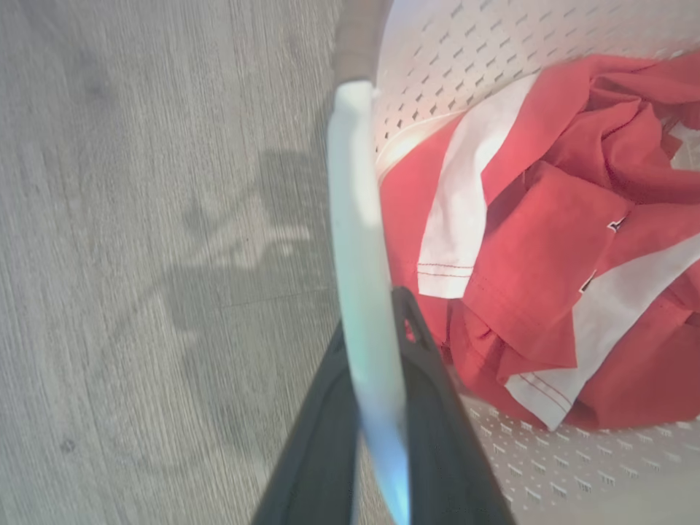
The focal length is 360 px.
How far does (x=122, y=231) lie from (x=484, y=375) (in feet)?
0.84

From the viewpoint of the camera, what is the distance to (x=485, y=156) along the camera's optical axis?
170 millimetres

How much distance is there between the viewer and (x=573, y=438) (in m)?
0.17

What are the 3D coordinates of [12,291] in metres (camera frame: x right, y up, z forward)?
(-0.230, -0.020, 0.263)

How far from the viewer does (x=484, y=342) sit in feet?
0.60

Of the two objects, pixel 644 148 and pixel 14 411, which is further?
pixel 14 411

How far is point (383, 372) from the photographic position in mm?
68

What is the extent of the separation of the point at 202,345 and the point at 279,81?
0.20 metres

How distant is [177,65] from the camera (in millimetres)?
254

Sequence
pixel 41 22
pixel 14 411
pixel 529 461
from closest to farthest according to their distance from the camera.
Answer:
pixel 529 461, pixel 41 22, pixel 14 411

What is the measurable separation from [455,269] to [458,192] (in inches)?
1.53

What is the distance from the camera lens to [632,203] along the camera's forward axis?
0.518 feet

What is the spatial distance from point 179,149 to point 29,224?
11.2cm

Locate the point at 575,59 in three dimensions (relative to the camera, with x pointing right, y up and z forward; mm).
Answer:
(119, 108, 170)

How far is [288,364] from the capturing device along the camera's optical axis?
27.8 centimetres

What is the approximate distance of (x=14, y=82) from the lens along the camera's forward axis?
9.85 inches

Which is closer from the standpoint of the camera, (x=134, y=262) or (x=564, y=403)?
(x=564, y=403)

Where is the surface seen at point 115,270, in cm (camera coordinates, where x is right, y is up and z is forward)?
(-16.2, -0.5, 26.5)

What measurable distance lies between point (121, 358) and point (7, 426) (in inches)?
3.72

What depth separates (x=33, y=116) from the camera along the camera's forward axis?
9.96 inches

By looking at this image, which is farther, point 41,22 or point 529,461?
point 41,22

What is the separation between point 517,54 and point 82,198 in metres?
0.29

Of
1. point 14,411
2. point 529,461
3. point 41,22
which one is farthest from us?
point 14,411
